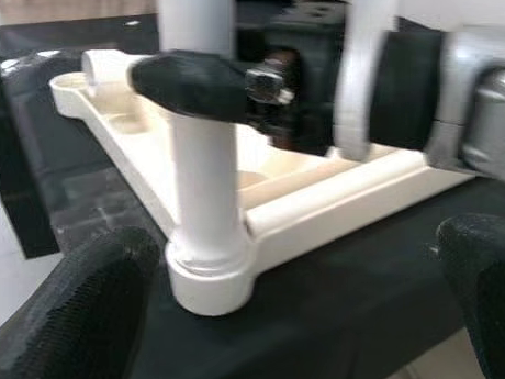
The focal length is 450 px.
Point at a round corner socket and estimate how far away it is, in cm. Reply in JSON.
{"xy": [219, 293], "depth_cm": 25.8}
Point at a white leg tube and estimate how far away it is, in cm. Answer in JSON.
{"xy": [210, 249], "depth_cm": 24.7}
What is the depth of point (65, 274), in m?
0.074
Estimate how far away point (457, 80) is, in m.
0.152
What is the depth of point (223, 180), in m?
0.229
